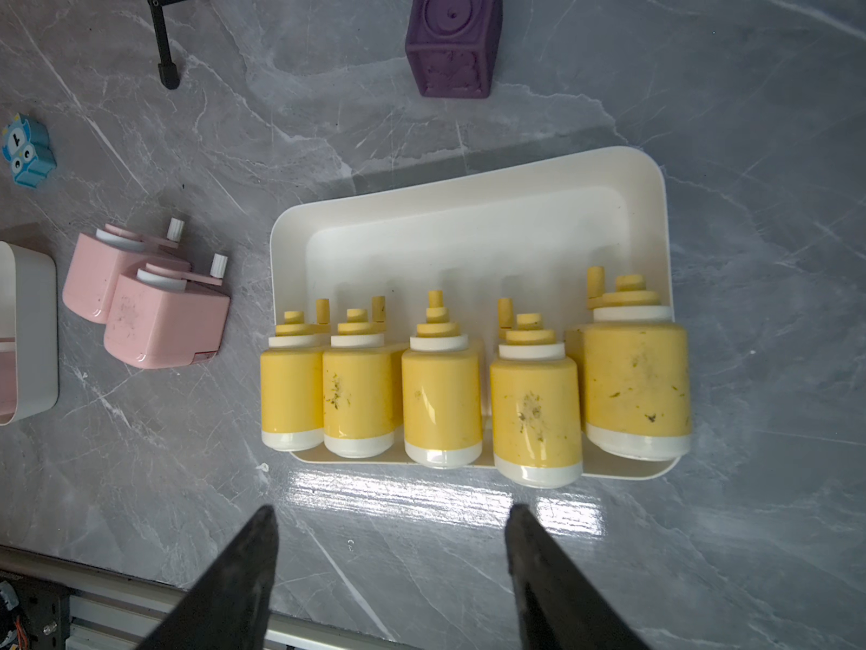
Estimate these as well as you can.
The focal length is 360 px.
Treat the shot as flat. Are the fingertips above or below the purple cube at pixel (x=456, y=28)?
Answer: below
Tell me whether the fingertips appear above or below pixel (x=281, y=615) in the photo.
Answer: above
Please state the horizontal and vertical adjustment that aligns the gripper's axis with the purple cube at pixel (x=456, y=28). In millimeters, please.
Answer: right 39 and up 139
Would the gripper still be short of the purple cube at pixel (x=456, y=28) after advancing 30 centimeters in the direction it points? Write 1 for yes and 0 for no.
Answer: 0
